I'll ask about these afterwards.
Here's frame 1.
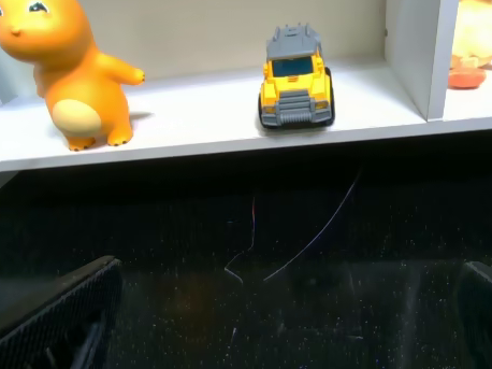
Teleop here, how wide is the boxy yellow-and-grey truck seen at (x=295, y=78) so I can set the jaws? 5.5 centimeters
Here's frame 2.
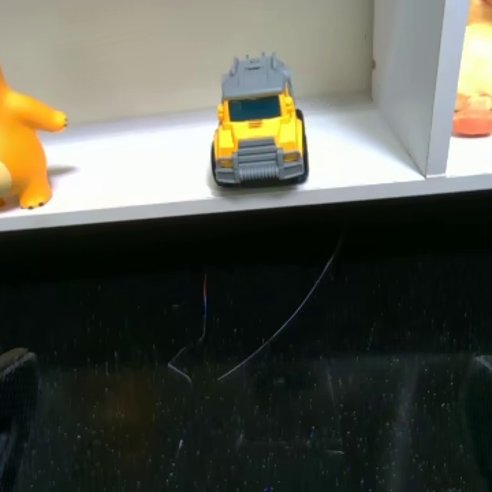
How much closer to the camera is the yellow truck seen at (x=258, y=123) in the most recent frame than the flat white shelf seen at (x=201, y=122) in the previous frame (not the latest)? 6.8 centimeters
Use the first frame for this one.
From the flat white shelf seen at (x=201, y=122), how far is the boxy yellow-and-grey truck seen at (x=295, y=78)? 11.3 centimeters
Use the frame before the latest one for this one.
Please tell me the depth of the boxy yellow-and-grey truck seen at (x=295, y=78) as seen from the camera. 26.9 centimeters
